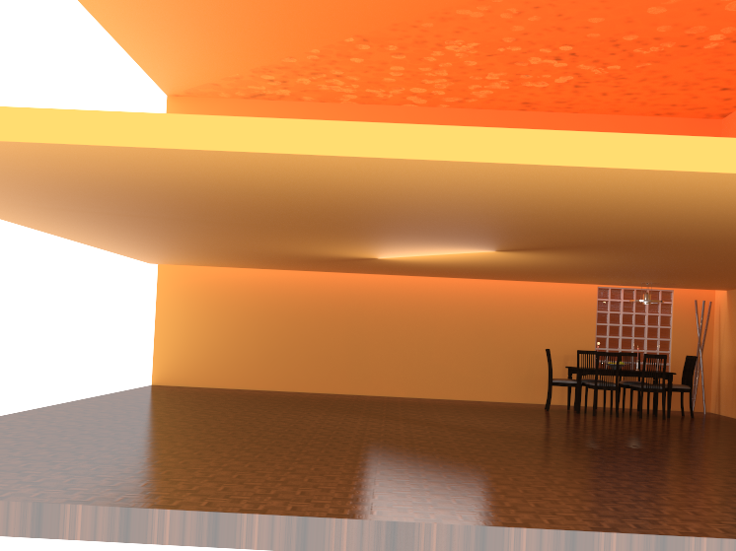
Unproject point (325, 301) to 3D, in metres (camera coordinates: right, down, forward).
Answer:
(-0.62, 0.37, 12.57)

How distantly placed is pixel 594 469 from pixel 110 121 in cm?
397

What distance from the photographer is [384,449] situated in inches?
260

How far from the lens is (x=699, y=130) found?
12.6 m

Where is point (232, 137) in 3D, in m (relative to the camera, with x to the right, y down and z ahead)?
(-0.65, -0.66, 4.21)

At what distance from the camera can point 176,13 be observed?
373 inches

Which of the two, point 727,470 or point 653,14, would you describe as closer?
point 727,470

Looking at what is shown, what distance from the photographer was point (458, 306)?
41.0 ft

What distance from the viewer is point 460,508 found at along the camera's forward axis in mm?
4458

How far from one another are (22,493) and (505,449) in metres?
3.87

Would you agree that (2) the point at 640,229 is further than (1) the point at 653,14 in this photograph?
No

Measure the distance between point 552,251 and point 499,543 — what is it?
4.40m

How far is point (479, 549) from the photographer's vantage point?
4041 mm

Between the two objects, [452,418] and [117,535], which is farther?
[452,418]

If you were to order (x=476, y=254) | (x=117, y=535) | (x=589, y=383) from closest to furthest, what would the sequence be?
(x=117, y=535) → (x=476, y=254) → (x=589, y=383)

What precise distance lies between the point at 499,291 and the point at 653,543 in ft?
28.1

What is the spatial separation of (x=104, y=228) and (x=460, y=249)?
10.7 feet

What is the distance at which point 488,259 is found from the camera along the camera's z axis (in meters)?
9.13

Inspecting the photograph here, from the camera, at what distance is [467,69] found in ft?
35.7

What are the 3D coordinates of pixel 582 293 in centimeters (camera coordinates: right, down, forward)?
(307, 25, 1247)

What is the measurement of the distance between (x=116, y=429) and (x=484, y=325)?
21.5 feet

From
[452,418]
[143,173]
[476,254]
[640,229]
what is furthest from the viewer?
[452,418]

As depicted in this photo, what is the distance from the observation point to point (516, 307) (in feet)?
41.0
